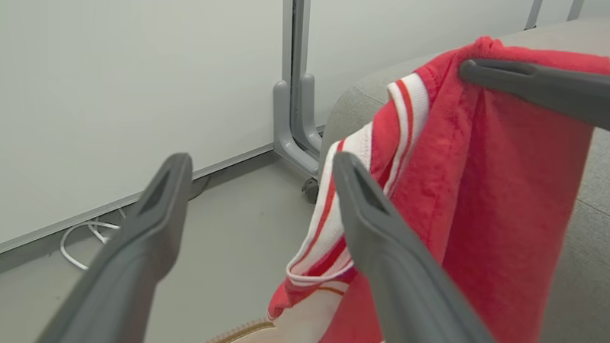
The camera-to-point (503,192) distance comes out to 0.175 meters.
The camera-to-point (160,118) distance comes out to 0.705 meters.
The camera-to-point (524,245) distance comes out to 0.178 meters.
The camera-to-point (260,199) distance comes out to 0.880 meters.
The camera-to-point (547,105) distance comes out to 0.153 meters.
